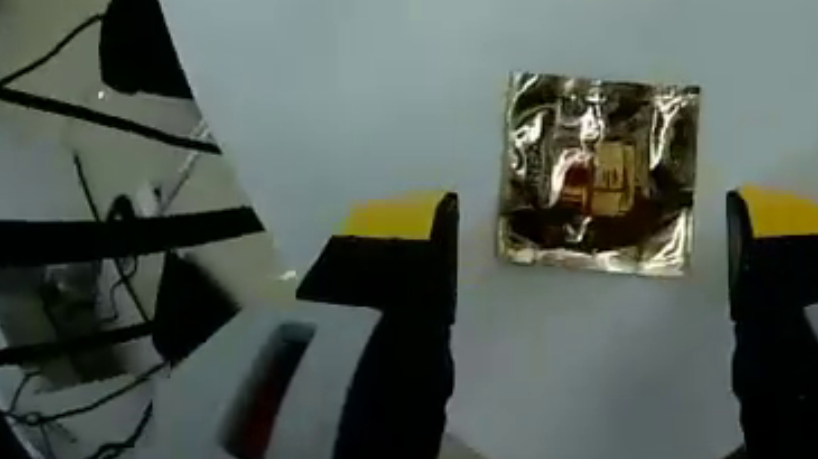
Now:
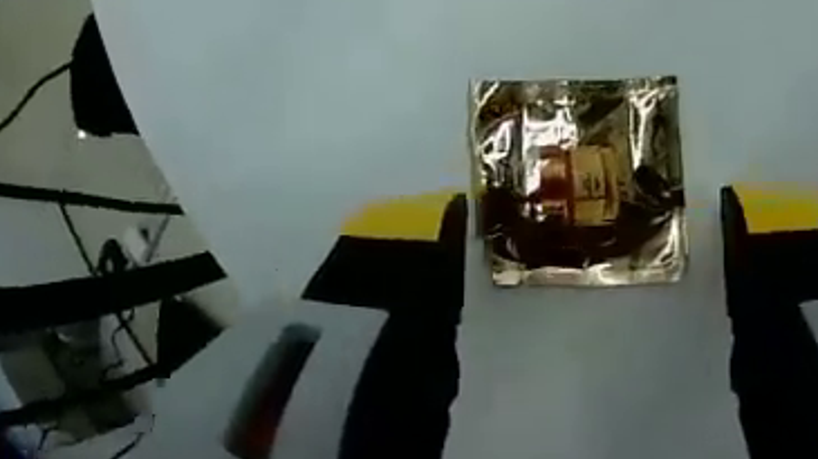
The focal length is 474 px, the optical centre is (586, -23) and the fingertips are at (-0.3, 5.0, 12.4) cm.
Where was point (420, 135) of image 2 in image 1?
[451, 118]
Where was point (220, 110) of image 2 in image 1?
[269, 73]
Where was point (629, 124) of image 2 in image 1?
[652, 125]
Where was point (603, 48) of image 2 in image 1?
[634, 51]
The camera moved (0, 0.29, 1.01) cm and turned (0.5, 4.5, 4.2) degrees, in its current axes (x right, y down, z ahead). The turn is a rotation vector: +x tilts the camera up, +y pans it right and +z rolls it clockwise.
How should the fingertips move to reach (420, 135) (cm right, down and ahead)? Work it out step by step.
In image 1: (451, 118)
Lens distortion: too large to triangulate
Depth ≈ 13.1 cm
Right of the camera ≈ -5.0 cm
Down from the camera ≈ 4.7 cm
Offset = (right, down, depth) - fingertips = (-5.0, 4.7, 13.1) - (-0.3, 5.0, 12.4) = (-4.7, -0.3, 0.7) cm
Is that point where the fingertips would close? maybe
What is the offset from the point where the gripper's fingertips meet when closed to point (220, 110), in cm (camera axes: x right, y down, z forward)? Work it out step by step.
In image 1: (269, 73)
Lens distortion: too large to triangulate
Depth ≈ 12.9 cm
Right of the camera ≈ -13.3 cm
Down from the camera ≈ 4.8 cm
Offset = (right, down, depth) - fingertips = (-13.3, 4.8, 12.9) - (-0.3, 5.0, 12.4) = (-13.0, -0.2, 0.5) cm
Is that point where the fingertips would close? no
